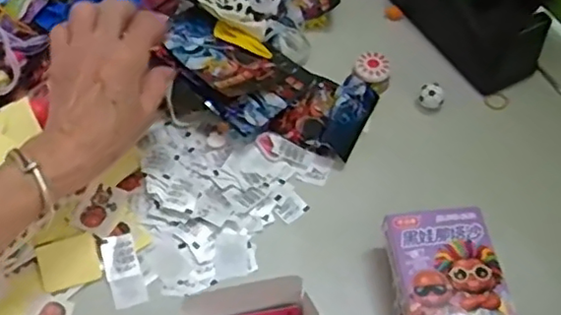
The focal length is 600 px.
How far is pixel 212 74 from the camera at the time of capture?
0.48 meters

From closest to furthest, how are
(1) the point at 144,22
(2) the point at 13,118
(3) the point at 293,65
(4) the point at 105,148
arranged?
(4) the point at 105,148 < (1) the point at 144,22 < (2) the point at 13,118 < (3) the point at 293,65

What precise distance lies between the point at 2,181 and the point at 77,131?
0.177ft

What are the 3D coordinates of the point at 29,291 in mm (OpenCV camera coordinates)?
(-176, 94, 412)

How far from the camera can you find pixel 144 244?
17.45 inches

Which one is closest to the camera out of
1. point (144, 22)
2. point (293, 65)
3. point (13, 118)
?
point (144, 22)

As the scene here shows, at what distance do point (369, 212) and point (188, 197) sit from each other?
141mm

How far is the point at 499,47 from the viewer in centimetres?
52.8

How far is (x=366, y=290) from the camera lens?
43.7 centimetres

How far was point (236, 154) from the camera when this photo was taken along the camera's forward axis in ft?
1.57

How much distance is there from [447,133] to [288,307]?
0.25 metres

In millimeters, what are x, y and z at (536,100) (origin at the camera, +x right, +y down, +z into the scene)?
(226, -50, 540)

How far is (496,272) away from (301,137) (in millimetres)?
184

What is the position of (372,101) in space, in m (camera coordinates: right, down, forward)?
(0.079, -0.048, 0.517)

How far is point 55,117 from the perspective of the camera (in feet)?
1.23

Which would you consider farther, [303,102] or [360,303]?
[303,102]

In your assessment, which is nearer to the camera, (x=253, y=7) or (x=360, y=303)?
(x=360, y=303)

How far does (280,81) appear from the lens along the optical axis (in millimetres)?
509

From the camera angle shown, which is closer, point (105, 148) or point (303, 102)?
point (105, 148)

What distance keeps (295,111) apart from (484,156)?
165mm

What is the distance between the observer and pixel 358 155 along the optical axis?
0.50 metres

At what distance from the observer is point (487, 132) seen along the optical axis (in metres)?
0.53

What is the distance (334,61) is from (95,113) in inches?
9.92
